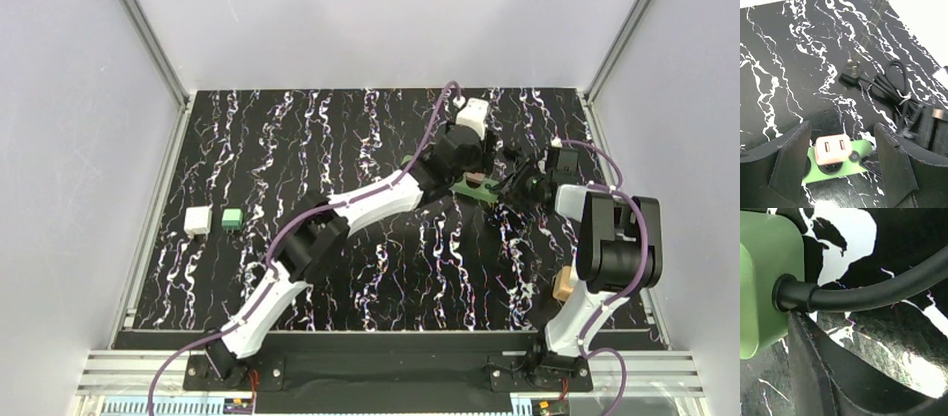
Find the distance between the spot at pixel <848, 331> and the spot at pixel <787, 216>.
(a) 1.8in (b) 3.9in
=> (a)
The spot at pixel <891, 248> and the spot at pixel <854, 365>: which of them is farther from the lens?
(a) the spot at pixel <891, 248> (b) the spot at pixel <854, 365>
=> (a)
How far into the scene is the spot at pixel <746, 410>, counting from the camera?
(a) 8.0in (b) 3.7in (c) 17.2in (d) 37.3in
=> (a)
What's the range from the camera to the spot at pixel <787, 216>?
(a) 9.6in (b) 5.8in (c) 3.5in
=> (b)
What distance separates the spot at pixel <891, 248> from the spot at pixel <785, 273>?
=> 1.4in
